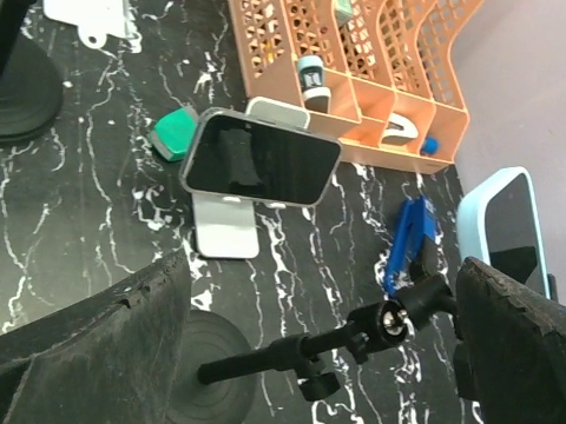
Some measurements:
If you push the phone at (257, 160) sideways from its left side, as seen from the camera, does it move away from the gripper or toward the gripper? Toward the gripper.
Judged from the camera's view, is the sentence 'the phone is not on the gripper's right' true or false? True.
